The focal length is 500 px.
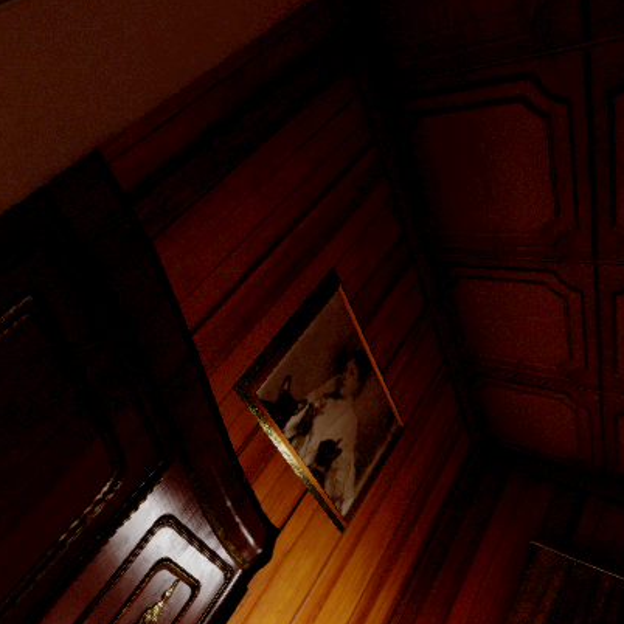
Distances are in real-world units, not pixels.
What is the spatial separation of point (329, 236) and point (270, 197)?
339mm

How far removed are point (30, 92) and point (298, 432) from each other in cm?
159

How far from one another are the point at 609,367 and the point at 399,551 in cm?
148

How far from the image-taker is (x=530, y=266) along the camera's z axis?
2231 millimetres

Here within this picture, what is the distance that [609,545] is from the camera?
270 centimetres

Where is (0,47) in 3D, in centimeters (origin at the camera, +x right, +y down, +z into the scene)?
(-29, -25, 49)

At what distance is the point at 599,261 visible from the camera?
2.02 m

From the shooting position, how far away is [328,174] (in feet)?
6.23

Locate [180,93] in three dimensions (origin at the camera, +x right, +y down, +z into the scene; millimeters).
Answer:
(-359, -593, 1408)

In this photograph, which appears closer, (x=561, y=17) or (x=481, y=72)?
(x=561, y=17)

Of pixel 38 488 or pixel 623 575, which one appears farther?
pixel 623 575

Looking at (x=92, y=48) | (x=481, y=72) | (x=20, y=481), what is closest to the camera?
(x=92, y=48)

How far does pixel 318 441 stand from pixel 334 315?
0.52 m

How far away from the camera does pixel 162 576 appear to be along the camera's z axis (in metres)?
0.90

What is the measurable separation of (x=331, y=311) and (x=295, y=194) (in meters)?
0.48

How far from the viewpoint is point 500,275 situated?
2361 mm

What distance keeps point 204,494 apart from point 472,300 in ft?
6.49

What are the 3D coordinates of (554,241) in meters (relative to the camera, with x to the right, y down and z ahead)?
(1.01, -0.29, 2.08)

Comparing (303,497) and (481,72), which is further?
(303,497)

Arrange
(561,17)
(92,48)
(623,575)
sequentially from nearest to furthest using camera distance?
(92,48) → (561,17) → (623,575)

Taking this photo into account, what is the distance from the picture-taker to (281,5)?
0.74 metres

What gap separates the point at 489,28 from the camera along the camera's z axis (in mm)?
1690

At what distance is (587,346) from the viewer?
235 centimetres
